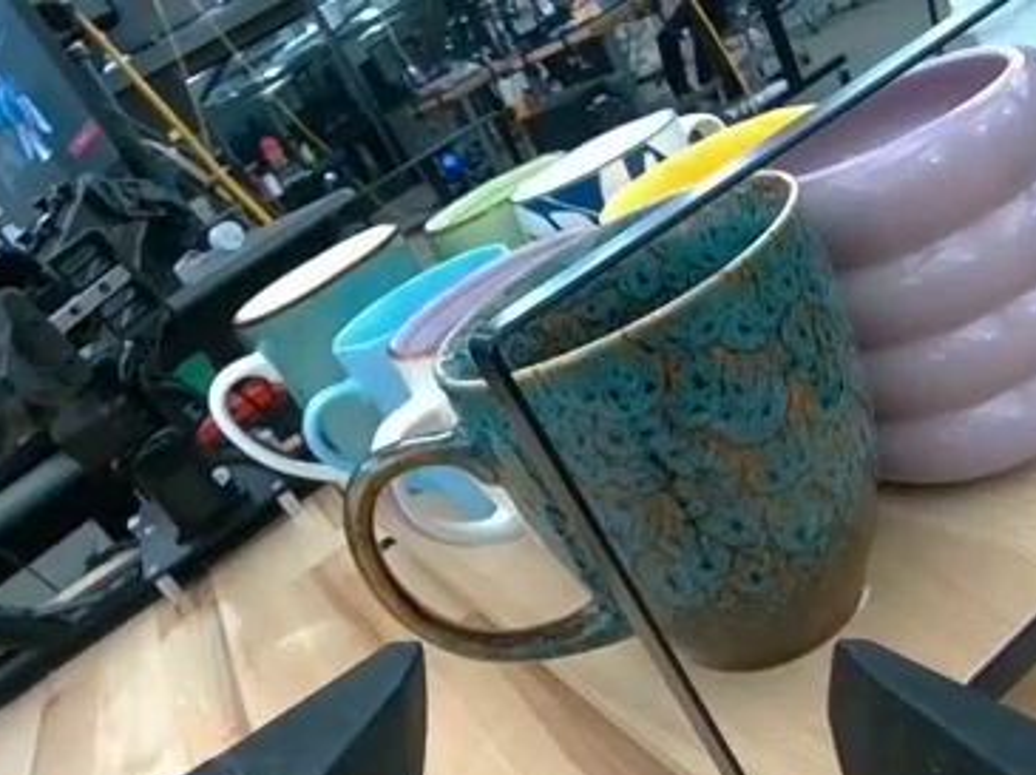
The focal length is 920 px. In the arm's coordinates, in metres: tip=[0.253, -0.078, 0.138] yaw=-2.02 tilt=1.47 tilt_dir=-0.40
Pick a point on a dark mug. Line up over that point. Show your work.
Dark mug: pixel (688, 427)
Spot straight below the gripper: below the picture
Error right in the picture ≈ 0.012 m
Error up in the picture ≈ 0.108 m
Picture right, in the arm's axes = (cos(yaw), sin(yaw)) = (cos(-2.02), sin(-2.02)) = (-0.434, -0.901)
Picture up, in the arm's axes = (-sin(yaw), cos(yaw)) = (0.901, -0.434)
Move = error right × picture right + error up × picture up = 0.012 × (-0.434, -0.901) + 0.108 × (0.901, -0.434) = (0.092, -0.058) m
New position = tip + move = (0.253, -0.078) + (0.092, -0.058) = (0.345, -0.136) m
Length of the move = √(0.092² + (-0.058)²) = 0.109 m
Lined up before the move (within 0.02 m)? 0.109 ≥ 0.02, so no
